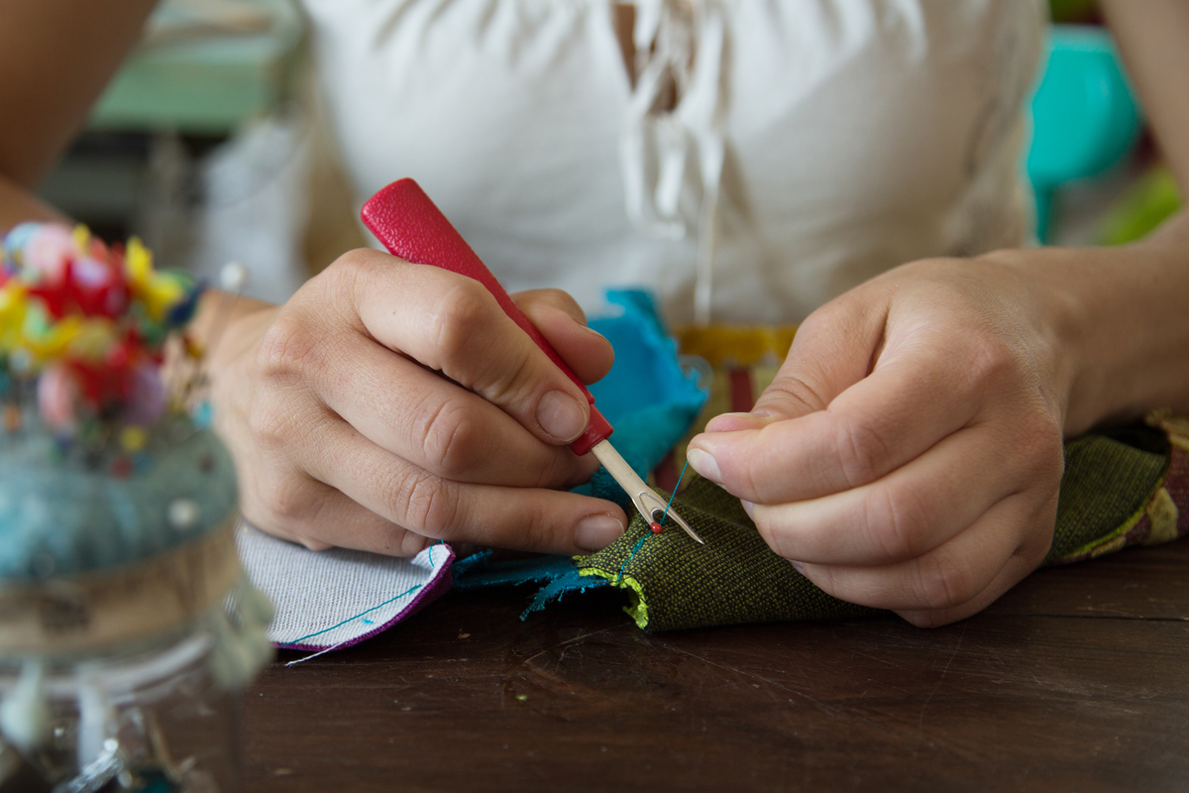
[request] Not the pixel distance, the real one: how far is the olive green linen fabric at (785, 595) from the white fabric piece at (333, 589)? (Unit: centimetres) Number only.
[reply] 11.3
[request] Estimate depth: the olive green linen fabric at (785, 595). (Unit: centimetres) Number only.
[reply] 30.0
